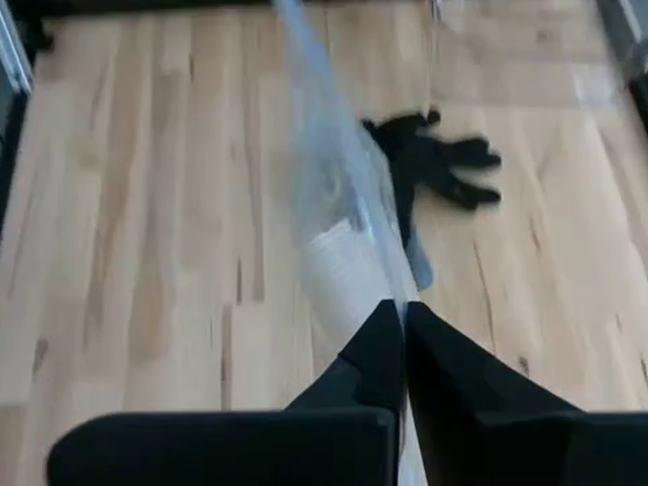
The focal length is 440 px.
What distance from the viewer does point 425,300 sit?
43.3 centimetres

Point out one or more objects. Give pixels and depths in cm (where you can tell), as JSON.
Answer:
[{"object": "black work glove", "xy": [443, 165], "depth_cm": 45.1}, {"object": "bag", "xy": [327, 176]}, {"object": "table", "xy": [154, 203], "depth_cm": 49.2}, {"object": "white bandage", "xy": [344, 276]}]

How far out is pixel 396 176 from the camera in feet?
1.428

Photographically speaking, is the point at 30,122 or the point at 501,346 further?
the point at 30,122

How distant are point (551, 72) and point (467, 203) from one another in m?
0.226

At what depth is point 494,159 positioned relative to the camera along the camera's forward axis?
1.542 feet

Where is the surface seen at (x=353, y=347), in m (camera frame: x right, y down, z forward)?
(0.005, 0.019, 0.079)

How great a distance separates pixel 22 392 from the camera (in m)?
0.431

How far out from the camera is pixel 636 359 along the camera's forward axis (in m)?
0.397

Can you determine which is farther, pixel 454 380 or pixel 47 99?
pixel 47 99

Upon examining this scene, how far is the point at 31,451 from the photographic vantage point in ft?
1.351

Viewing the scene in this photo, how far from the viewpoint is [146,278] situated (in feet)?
1.516

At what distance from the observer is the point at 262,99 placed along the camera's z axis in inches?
20.94

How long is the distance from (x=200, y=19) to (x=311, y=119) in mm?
216

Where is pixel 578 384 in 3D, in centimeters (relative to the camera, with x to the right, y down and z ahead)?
(24.3, 13.5, 39.4)

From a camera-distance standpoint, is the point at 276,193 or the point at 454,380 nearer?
the point at 454,380

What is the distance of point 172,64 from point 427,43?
0.321 m

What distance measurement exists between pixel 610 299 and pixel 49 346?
561 millimetres
